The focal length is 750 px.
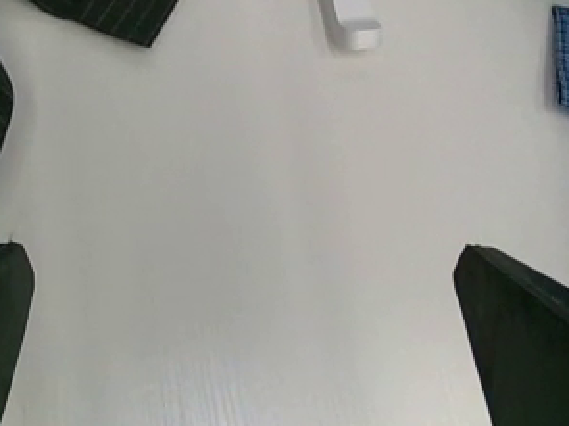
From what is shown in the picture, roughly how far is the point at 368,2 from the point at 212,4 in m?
0.111

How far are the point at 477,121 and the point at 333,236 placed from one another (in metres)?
0.151

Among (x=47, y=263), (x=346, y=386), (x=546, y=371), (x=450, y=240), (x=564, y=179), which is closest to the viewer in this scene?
(x=546, y=371)

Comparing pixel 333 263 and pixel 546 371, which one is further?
pixel 333 263

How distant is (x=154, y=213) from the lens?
1.532ft

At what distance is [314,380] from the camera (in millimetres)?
471

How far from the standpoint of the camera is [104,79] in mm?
478

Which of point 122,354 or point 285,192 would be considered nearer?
point 122,354

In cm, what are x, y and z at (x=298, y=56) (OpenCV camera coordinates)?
(1.0, -11.1, 52.7)

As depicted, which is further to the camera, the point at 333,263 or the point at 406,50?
the point at 406,50

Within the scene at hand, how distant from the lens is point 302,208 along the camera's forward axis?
0.499 meters

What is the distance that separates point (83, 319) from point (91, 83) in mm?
151

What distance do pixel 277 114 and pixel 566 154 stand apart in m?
0.229

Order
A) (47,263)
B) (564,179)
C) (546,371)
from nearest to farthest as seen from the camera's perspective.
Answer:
(546,371) → (47,263) → (564,179)

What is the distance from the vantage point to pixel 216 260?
0.471 metres

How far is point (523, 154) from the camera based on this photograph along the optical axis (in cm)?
56.4

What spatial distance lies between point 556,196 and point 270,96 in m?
0.228

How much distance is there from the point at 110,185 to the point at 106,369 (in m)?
0.111

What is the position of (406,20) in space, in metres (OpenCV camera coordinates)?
(0.092, -0.147, 0.564)

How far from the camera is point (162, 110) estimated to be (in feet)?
1.592

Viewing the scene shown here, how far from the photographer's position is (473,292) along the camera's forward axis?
0.147m

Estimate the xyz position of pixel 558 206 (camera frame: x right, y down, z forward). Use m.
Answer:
(0.202, -0.006, 0.560)

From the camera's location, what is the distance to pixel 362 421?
474mm
